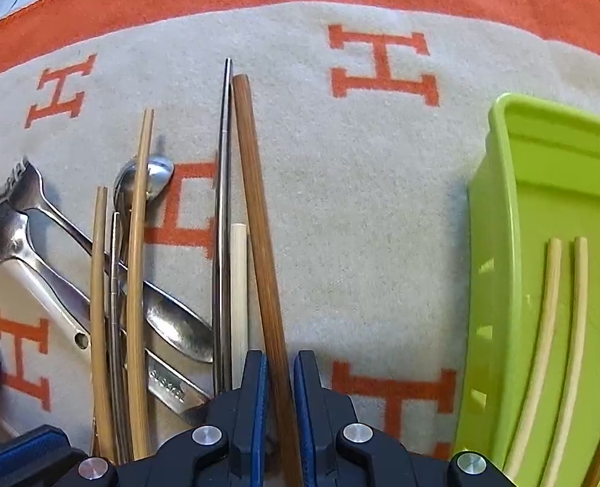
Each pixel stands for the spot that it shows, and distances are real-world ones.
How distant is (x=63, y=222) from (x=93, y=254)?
0.028m

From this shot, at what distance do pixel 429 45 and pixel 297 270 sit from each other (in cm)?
11.5

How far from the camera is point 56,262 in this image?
138 millimetres

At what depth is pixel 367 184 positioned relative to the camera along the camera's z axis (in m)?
0.131

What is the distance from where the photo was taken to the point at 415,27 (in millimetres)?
144

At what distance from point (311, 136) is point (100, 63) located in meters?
0.126

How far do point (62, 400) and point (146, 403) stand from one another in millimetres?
48

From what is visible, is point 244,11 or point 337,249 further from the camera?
point 244,11

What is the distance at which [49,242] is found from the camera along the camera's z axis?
0.140 meters

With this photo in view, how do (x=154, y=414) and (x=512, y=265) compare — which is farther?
(x=154, y=414)

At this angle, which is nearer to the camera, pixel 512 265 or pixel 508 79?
pixel 512 265

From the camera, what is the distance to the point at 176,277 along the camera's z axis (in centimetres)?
13.2

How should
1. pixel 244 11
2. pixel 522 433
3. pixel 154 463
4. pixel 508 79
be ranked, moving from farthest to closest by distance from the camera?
pixel 244 11 → pixel 508 79 → pixel 522 433 → pixel 154 463

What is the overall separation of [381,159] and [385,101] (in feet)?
0.087

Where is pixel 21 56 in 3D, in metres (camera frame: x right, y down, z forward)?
(-0.188, -0.136, 0.176)

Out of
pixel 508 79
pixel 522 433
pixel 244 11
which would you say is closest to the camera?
pixel 522 433

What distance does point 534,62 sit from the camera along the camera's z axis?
0.444 ft

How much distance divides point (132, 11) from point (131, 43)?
30mm

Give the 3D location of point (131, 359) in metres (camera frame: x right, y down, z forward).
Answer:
(-0.060, 0.041, 0.118)

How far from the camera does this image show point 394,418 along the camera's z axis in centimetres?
11.4

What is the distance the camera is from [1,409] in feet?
0.419

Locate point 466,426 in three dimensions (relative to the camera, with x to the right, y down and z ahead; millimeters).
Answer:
(55, 58, 101)

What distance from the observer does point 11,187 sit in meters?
0.138
